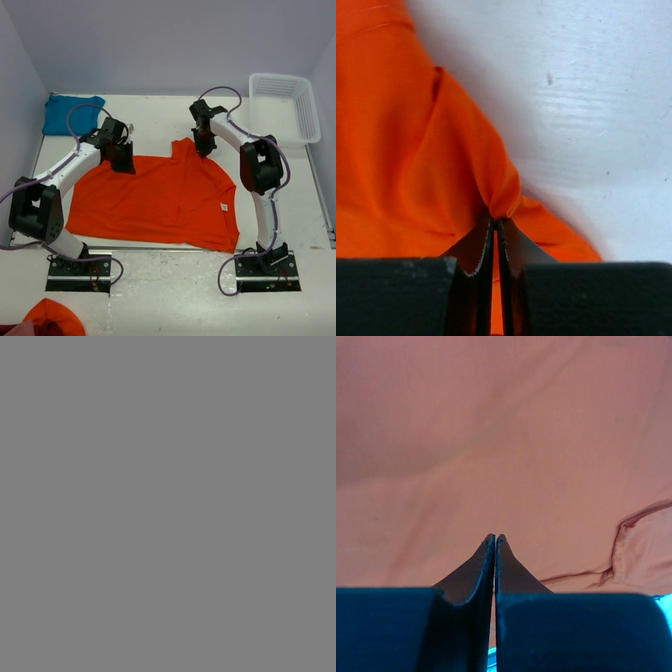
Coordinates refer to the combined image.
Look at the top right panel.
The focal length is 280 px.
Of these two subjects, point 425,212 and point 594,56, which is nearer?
point 594,56

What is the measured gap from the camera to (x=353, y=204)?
0.14 m

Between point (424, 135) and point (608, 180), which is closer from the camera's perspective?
point (424, 135)

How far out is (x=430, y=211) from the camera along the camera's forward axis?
0.483 ft

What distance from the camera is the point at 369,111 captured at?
11.8 centimetres

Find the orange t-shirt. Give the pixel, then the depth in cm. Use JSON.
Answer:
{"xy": [375, 140], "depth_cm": 12.5}

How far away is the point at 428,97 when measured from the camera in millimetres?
119

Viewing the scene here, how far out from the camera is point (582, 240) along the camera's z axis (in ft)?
0.60

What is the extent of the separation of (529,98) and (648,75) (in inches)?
2.12

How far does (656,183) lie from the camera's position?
161 mm

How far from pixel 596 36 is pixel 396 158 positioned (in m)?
0.10

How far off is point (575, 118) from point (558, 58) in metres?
0.03

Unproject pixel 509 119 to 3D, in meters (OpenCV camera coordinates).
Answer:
(0.002, -0.023, 0.134)

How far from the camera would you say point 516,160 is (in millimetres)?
148

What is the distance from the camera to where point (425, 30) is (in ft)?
0.36

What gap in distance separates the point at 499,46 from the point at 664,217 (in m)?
0.15

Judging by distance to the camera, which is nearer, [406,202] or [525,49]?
[525,49]

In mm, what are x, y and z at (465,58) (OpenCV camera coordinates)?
(-16, -47, 117)
